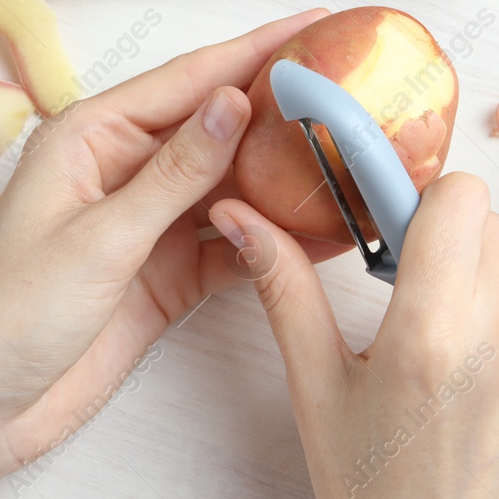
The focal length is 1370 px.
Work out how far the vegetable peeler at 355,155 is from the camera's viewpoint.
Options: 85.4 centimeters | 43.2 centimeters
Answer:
43.2 centimeters
